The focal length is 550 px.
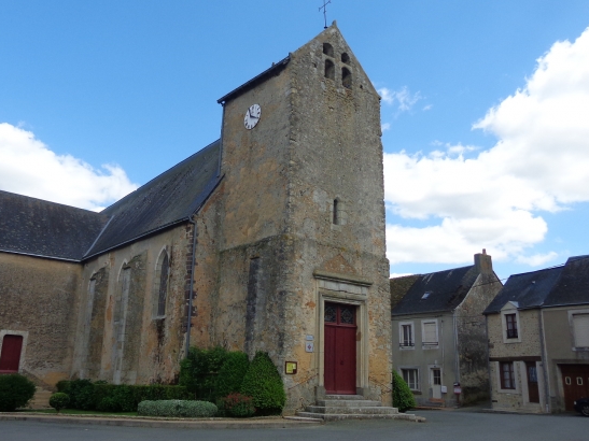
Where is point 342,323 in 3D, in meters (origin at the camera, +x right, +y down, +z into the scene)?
(1.33, 2.84, 15.25)

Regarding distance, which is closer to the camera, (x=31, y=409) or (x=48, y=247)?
(x=31, y=409)

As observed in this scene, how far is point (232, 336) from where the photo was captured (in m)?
14.7

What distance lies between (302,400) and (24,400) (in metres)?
8.35

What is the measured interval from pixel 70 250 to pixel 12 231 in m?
2.46

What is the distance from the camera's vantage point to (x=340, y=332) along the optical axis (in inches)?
595

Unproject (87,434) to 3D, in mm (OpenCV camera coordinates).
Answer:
(-3621, 3744, 9383)

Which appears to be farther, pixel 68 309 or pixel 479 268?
pixel 479 268

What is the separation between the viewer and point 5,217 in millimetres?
22972

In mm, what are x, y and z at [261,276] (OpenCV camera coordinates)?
(-884, 1483, 14372)

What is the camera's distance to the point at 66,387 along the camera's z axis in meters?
17.7

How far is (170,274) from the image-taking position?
16.1m

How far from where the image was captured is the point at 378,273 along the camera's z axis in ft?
53.3

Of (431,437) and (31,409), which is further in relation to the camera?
(31,409)

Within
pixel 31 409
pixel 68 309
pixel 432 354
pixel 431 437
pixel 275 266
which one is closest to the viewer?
pixel 431 437

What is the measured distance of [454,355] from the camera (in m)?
28.3

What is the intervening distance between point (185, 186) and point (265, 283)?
732cm

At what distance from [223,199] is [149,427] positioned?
7.87 m

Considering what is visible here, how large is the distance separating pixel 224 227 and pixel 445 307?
17309 millimetres

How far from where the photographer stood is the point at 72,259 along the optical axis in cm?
2287

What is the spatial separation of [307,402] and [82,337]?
11.7m

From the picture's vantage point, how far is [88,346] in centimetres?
2004

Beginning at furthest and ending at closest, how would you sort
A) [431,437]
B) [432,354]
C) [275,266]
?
[432,354] → [275,266] → [431,437]
